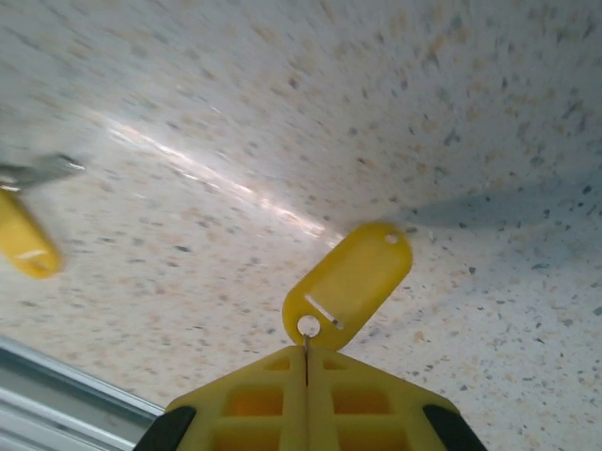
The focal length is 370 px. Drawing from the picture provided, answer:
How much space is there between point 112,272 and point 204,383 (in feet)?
0.219

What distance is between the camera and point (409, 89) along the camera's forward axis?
3.96 inches

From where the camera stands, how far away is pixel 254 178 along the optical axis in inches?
4.69

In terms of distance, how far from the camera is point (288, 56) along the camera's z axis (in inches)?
3.97

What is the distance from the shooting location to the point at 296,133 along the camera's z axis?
0.363 ft

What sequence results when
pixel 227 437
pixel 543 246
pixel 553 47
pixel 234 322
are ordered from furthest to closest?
pixel 234 322, pixel 543 246, pixel 553 47, pixel 227 437

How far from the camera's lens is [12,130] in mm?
123

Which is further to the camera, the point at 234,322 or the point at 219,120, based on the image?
the point at 234,322

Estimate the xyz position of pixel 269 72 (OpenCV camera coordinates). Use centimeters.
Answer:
(-0.9, -4.4, 10.4)

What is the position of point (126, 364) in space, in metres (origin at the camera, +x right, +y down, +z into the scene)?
(-0.083, 0.063, 0.172)

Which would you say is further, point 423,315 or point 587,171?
point 423,315

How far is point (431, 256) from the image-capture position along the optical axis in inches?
4.86

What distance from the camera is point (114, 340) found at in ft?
0.541

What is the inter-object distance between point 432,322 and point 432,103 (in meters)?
0.079

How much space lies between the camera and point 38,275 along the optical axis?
0.493ft

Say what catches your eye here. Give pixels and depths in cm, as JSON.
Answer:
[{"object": "speckled worktop", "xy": [423, 113], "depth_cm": 10.3}, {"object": "yellow-tagged key", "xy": [348, 283], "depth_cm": 11.3}]

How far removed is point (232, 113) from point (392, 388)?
0.086 metres

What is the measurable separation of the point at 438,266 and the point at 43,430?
23.9 centimetres
